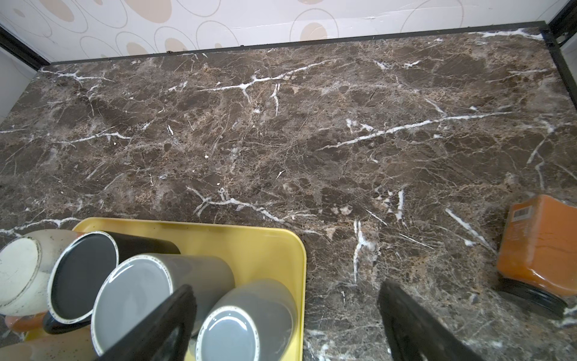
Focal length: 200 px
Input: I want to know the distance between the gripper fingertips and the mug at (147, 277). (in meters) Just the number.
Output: 0.145
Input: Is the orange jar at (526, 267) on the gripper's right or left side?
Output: right
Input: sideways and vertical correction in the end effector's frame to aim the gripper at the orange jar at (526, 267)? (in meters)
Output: right: 0.228 and down: 0.069
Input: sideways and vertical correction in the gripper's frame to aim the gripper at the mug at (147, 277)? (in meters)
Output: left: 0.119 and down: 0.060
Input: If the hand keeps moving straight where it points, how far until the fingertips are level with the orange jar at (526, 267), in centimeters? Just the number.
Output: 7.1
